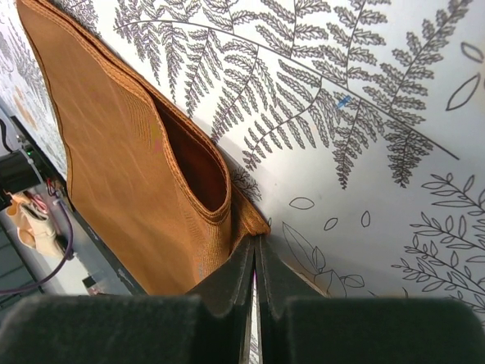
Only counting the approach direction, the cloth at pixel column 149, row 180 is forward of the fingertip plane by 2.4 in.
With respect to the fingers, the cloth is located on the left.
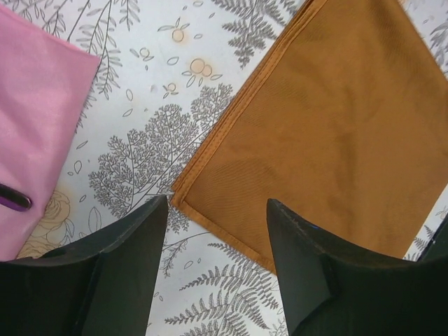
Only counting the approach direction, the shiny purple utensil handle is forward of the fingertip plane by 0.5 in.
With respect to the fingers, the shiny purple utensil handle is located on the left.
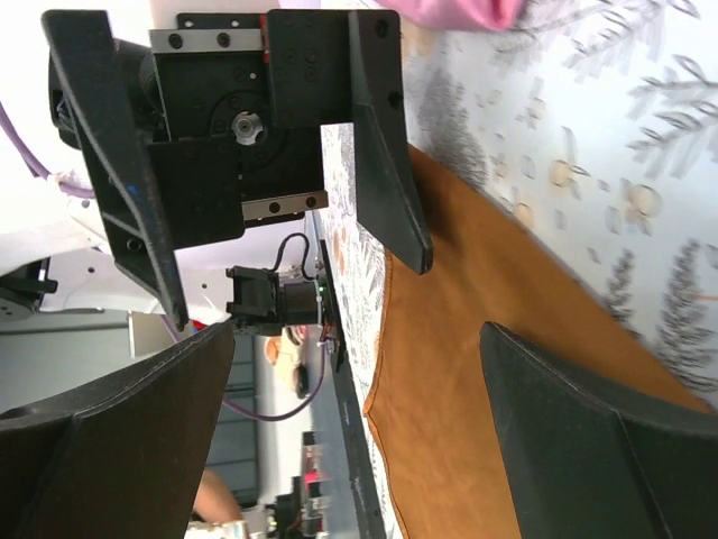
Only counting the approach direction, the cloth at pixel column 491, row 275 is forward of the fingertip plane by 1.2 in.
With respect to the fingers, the cloth at pixel column 491, row 275 is located on the right.
